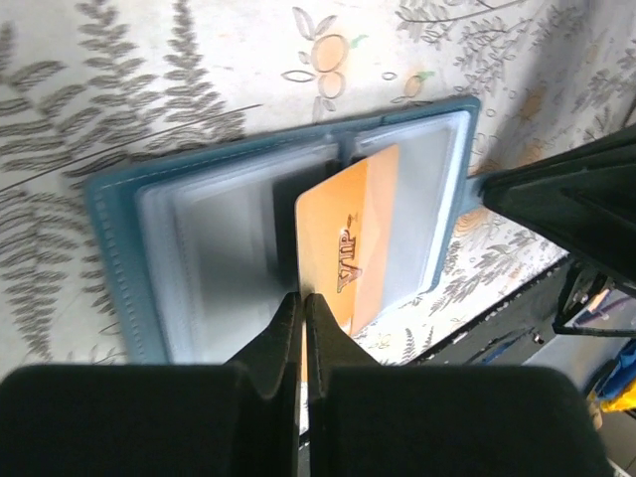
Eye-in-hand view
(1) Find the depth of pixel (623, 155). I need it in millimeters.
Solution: 180 mm
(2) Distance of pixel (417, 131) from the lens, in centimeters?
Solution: 16.4 cm
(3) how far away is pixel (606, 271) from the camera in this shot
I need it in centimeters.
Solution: 19.6 cm
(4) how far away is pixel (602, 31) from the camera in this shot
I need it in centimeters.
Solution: 22.2 cm
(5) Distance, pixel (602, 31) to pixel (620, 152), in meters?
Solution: 0.084 m
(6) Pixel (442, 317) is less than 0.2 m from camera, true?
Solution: nope
